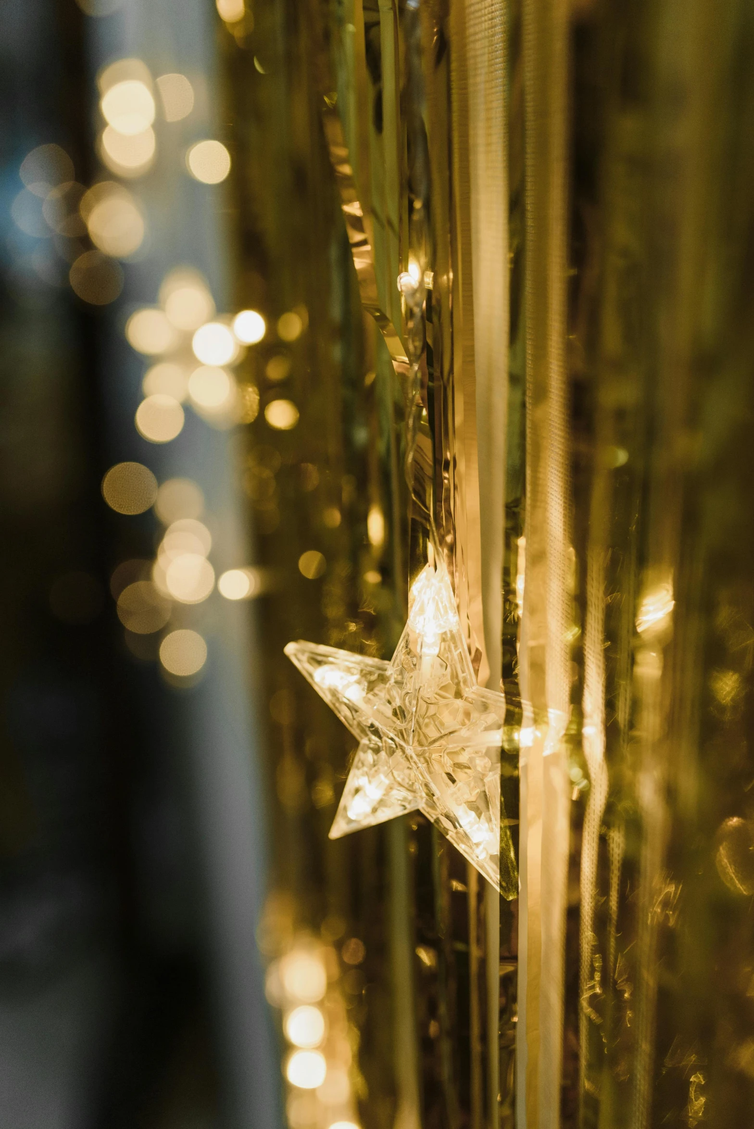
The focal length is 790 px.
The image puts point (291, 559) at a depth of 23.7 centimeters.
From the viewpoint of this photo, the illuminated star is 16.9 centimeters away.
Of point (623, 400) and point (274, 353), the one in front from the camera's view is point (623, 400).
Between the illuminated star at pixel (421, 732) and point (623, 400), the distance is 7.9 centimeters.
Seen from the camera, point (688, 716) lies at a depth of 14.6 centimeters.
